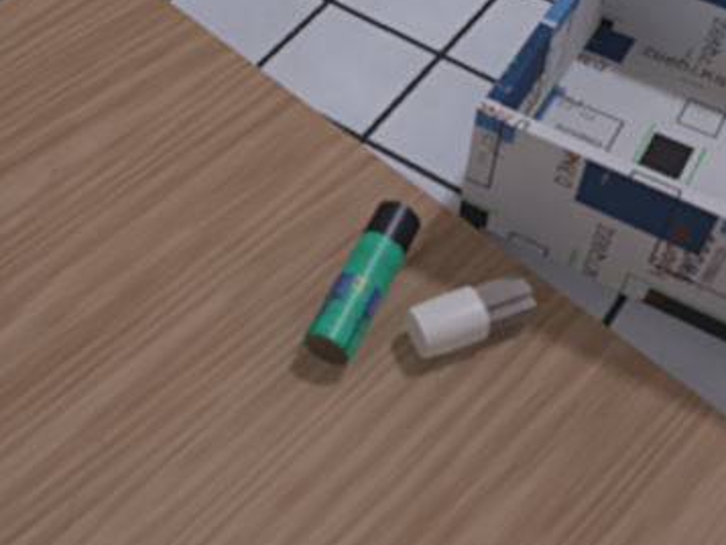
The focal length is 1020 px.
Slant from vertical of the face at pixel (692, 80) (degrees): 90
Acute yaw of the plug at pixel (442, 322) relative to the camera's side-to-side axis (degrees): 23
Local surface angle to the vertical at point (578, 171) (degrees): 0
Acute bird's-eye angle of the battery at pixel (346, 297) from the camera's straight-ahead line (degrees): 22
